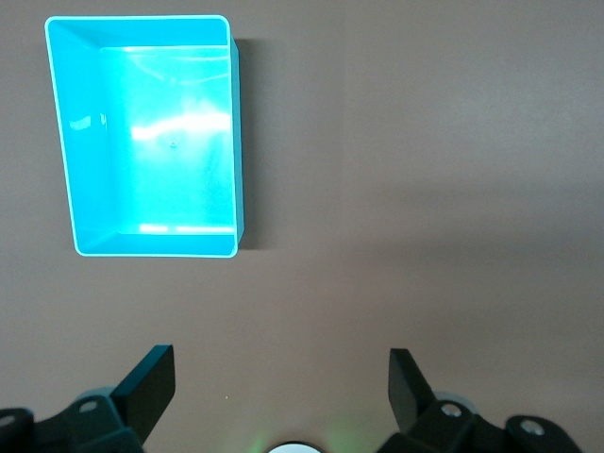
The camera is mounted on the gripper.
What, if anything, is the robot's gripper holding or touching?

The gripper isn't holding or touching anything.

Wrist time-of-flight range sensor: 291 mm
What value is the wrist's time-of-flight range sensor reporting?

The time-of-flight range sensor reads 291 mm.

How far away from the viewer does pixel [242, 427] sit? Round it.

Approx. 70 centimetres

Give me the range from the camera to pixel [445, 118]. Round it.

Approx. 57 centimetres

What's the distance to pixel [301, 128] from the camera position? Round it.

Approx. 58 centimetres

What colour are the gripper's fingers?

The gripper's fingers are black.

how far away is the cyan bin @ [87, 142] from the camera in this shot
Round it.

Approx. 55 centimetres

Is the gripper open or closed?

It is open.

